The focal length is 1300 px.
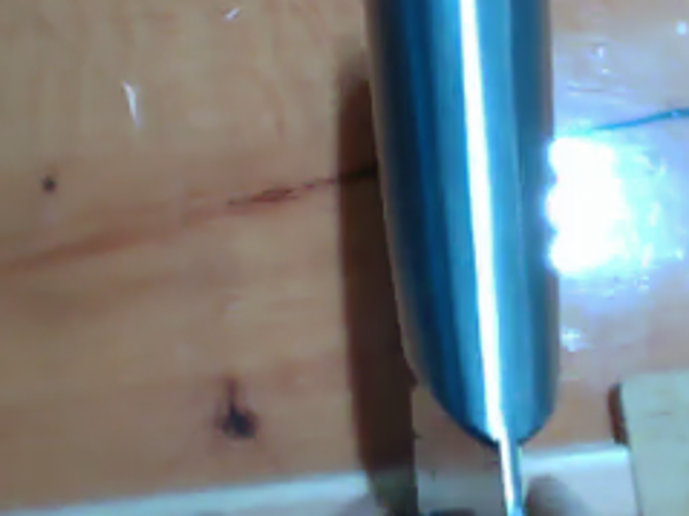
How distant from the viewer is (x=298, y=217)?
1.187 ft

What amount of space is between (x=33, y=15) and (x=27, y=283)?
0.079 m

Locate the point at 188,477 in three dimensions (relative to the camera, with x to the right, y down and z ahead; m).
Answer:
(-0.043, 0.060, 0.357)

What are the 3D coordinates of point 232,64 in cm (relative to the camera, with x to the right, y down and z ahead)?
(-3.2, -5.5, 36.8)

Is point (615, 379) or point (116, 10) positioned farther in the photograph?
point (116, 10)

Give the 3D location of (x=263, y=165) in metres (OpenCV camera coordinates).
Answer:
(-0.023, -0.026, 0.364)

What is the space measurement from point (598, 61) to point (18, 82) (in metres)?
0.164

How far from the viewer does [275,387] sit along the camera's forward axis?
14.07 inches

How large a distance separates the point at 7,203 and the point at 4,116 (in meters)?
0.026

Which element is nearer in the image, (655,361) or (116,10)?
(655,361)

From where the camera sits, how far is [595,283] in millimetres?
353

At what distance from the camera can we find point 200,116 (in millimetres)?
368

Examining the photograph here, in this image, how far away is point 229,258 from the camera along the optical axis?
1.189 feet

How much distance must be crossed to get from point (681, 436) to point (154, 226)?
0.491ft

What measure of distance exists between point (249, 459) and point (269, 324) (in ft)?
0.123

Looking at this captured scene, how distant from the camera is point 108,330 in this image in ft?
1.192

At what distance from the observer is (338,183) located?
0.362m

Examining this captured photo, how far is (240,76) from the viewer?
368mm

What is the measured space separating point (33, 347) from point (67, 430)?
26 millimetres

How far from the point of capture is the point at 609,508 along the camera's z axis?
0.330 meters
